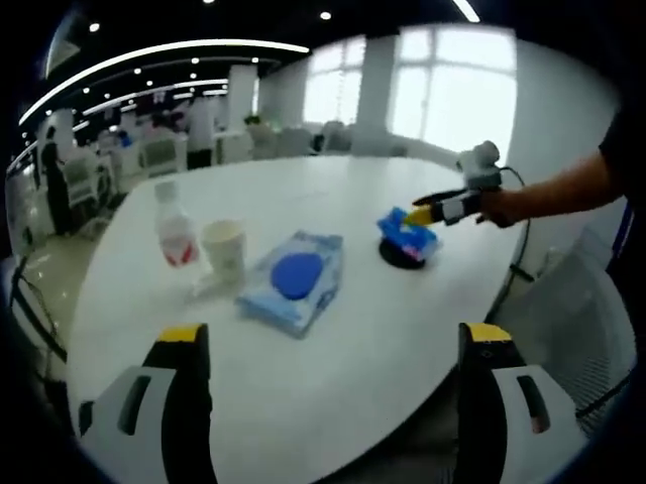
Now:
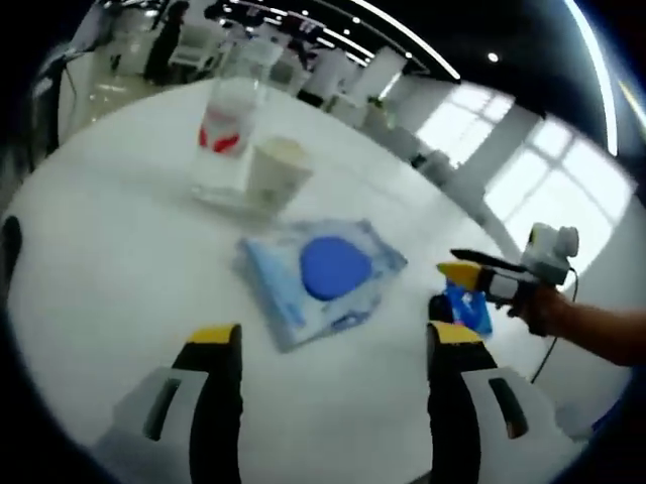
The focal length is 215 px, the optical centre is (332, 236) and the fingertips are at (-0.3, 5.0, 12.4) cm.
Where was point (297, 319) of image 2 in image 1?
[295, 316]
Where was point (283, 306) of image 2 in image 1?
[282, 314]
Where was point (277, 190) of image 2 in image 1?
[233, 257]
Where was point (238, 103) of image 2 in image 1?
[176, 224]
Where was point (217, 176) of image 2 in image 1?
[193, 275]
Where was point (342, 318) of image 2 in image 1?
[321, 298]
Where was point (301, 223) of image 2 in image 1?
[259, 264]
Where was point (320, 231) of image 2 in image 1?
[274, 259]
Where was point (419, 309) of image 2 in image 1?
[372, 260]
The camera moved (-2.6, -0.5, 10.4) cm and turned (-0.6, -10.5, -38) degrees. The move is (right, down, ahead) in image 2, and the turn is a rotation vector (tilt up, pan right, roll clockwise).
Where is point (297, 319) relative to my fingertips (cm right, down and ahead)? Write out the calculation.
In image 1: (295, 316)
Lens distortion: small
Corrected for the turn = (295, 316) rotated by (0.6, 10.5, 38) degrees = (293, 285)
Shift in y = 285 - 319 = -34 px
Pixels from centre = 285 - 236 = 49 px
Depth = (focal length * move down - pixels from centre * move ahead) / shift = (215 * (-0.5) - 49 * 10.4) / (-34) = (-107.5 - 509.6) / (-34) = -617.1 / (-34) = 18.2 cm
Right of the camera ≈ -3.1 cm
Down from the camera ≈ 7.5 cm
Offset = (right, down, depth) - fingertips = (-3.1, 7.5, 18.2) - (-0.3, 5.0, 12.4) = (-2.8, 2.5, 5.8) cm
Would closing now pinch that exact spot? no
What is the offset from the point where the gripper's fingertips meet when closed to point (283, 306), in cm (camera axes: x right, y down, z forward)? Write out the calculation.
In image 1: (282, 314)
Lens distortion: small
Corrected for the turn = (282, 314) rotated by (0.6, 10.5, 38) degrees = (285, 275)
Shift in y = 275 - 306 = -31 px
Pixels from centre = 275 - 236 = 39 px
Depth = (focal length * move down - pixels from centre * move ahead) / shift = (215 * (-0.5) - 39 * 10.4) / (-31) = (-107.5 - 405.6) / (-31) = -513.1 / (-31) = 16.6 cm
Right of the camera ≈ -4.0 cm
Down from the camera ≈ 5.7 cm
Offset = (right, down, depth) - fingertips = (-4.0, 5.7, 16.6) - (-0.3, 5.0, 12.4) = (-3.7, 0.7, 4.2) cm
Would closing now pinch that exact spot? no
